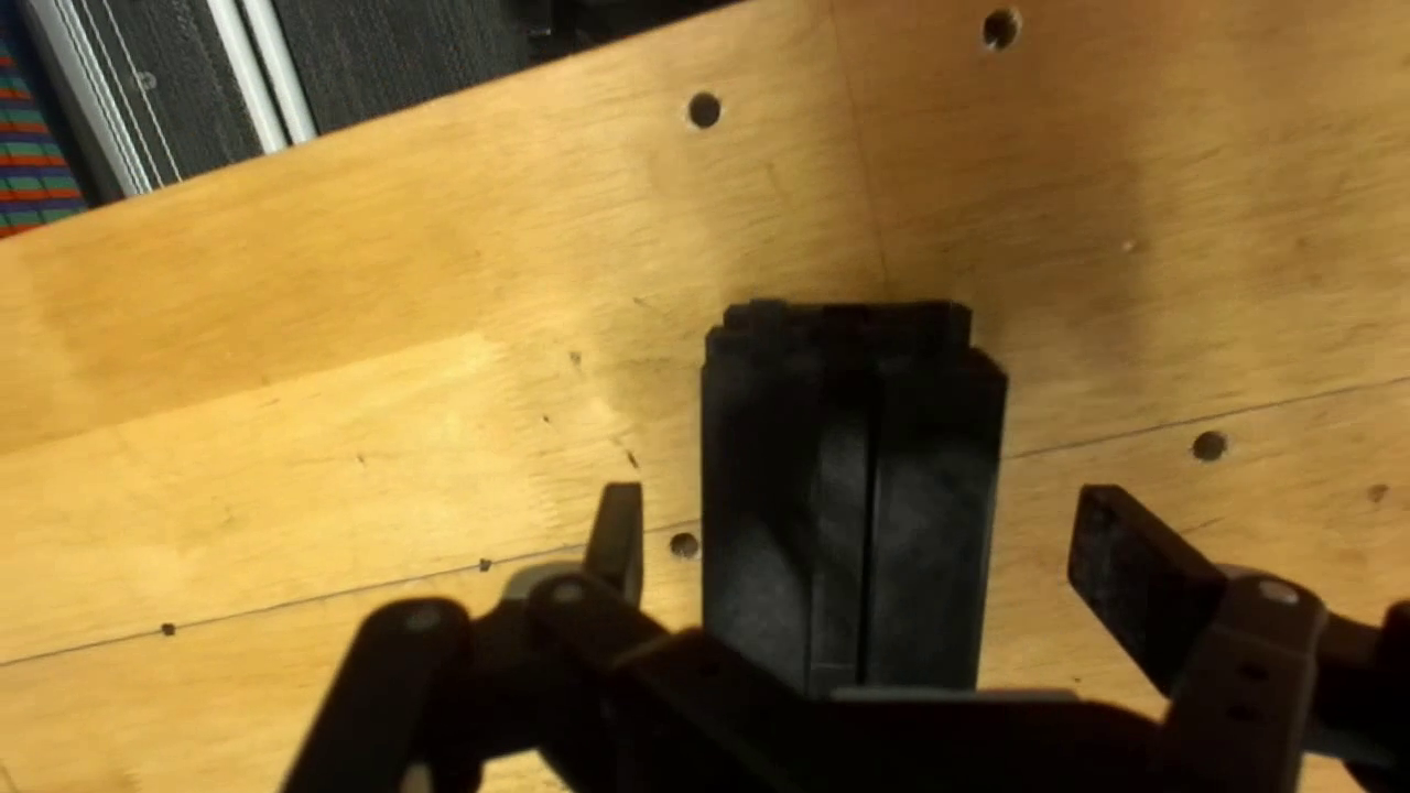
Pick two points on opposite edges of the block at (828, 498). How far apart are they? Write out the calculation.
True span ~ 7.0 cm
Opposite edges: (702, 497), (995, 501)
Span in pixels = sqrt((995 - 702)**2 + (501 - 497)**2) = 293 px
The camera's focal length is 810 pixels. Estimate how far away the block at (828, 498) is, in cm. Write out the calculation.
Depth = focal length * true span / span in pixels = 810 * 7.0 / 293 = 19.4 cm
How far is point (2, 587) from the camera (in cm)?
30.1
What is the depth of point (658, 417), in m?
0.25
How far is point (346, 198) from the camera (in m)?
0.24
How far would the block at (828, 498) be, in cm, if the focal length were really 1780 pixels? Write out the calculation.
Depth = focal length * true span / span in pixels = 1780 * 7.0 / 293 = 42.5 cm
